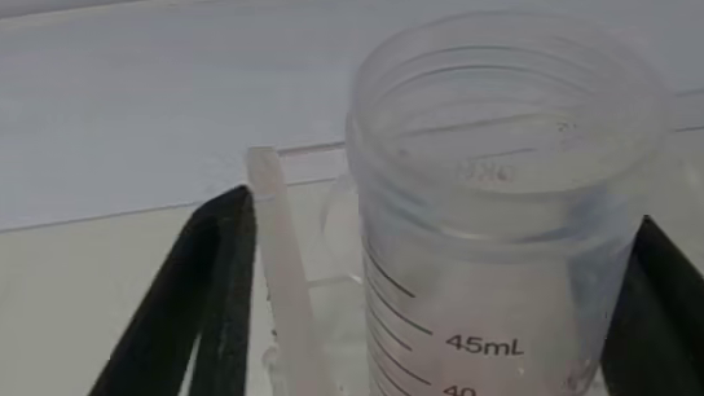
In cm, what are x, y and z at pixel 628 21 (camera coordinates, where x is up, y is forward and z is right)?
(6.4, 30.6, 10.0)

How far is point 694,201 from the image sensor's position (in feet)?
0.80

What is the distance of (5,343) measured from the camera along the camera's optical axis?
0.700 feet

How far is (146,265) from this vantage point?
0.23 metres

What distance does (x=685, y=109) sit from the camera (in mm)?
273

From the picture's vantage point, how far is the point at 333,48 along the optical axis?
0.29 meters

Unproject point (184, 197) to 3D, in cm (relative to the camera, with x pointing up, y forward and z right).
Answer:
(0.0, 24.6, -4.9)

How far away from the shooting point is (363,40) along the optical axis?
29.8cm

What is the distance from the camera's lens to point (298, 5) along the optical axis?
0.31 m

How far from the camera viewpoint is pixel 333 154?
0.850ft

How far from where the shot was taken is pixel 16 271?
23.0 centimetres
